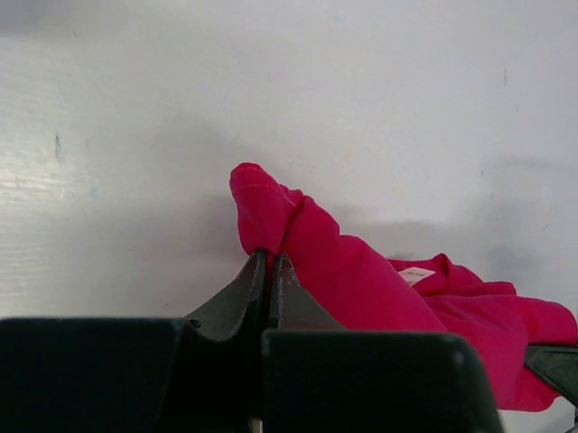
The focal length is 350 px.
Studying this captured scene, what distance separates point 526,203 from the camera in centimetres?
48.4

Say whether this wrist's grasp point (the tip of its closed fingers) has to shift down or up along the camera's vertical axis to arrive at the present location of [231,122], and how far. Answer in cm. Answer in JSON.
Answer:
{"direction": "up", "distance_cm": 8.9}

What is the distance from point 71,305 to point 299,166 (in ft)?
0.620

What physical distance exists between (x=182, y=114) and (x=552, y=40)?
558mm

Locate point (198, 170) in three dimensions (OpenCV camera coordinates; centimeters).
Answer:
(-6.3, -3.5, 25.1)

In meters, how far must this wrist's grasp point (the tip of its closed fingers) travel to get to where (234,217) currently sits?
0.123

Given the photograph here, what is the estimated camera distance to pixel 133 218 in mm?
230

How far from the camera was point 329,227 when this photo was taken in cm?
16.5

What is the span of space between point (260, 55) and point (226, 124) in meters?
0.063

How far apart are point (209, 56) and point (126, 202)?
119 mm

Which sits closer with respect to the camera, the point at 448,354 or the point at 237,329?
the point at 448,354

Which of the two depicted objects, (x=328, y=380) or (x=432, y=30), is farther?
(x=432, y=30)

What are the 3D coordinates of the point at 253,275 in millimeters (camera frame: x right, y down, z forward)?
(-11, 18, 113)

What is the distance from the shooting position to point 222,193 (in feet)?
0.855

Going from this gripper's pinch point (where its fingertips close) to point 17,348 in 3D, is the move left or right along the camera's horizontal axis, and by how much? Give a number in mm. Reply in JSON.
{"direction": "left", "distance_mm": 19}

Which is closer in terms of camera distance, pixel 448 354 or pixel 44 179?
pixel 448 354

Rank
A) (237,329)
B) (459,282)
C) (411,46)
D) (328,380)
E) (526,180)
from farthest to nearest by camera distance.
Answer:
(526,180) > (411,46) > (459,282) > (237,329) > (328,380)

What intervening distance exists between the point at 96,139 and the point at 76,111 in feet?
0.063

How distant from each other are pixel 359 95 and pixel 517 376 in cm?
25.4

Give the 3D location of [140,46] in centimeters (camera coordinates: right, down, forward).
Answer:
(-9.6, -11.3, 22.9)

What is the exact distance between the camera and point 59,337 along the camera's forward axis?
0.108ft

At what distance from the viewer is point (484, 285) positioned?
275 millimetres

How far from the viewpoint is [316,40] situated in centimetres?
29.8

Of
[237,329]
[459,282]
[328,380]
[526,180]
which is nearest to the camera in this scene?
[328,380]

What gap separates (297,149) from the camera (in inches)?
11.49

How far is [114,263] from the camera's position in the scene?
0.739 ft

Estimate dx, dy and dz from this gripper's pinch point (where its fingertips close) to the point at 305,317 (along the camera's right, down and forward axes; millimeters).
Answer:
(10, 5, -68)
